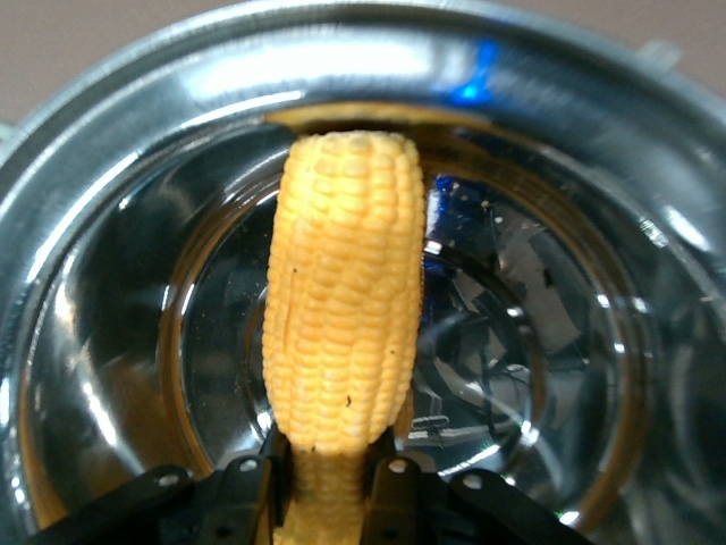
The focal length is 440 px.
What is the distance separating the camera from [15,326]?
0.445 ft

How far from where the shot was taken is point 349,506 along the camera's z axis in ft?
0.425

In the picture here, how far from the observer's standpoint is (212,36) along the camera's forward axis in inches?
4.05

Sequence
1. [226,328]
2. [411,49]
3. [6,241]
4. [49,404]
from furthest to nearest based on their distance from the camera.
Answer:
[226,328] > [49,404] > [6,241] > [411,49]

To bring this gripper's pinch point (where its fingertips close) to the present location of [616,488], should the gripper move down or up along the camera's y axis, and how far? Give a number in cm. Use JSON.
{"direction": "down", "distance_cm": 2.2}

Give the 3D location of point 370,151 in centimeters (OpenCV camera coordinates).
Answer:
(0.1, -3.2, 11.5)

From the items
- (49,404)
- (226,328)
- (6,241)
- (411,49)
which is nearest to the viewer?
(411,49)

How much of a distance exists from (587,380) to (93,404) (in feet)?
0.627

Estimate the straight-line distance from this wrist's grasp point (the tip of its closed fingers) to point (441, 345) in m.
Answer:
0.056

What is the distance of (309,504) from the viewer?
13.0cm

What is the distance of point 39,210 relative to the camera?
12.4cm

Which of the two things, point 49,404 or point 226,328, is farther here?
point 226,328

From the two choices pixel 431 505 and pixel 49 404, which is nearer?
pixel 431 505

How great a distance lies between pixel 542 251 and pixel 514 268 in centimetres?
1.3

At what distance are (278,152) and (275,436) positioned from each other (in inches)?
3.45

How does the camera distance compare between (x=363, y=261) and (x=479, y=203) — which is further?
(x=479, y=203)

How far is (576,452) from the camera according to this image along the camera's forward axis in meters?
0.175

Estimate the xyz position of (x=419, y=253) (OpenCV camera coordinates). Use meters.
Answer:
(0.015, -0.006, 0.123)

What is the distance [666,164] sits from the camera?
10.2 centimetres

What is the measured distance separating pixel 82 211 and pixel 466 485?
0.428 ft

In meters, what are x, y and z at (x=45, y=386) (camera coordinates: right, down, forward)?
(-0.111, 0.039, 0.150)

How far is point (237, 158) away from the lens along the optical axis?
135 mm

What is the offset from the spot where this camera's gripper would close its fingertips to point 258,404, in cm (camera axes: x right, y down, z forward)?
(-3.7, -0.2, 3.1)

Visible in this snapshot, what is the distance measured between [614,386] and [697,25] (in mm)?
156

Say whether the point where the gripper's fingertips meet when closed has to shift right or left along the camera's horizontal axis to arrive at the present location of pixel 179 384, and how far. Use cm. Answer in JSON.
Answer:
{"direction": "left", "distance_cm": 6.8}

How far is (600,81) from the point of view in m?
0.098

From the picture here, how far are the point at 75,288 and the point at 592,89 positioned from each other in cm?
16.3
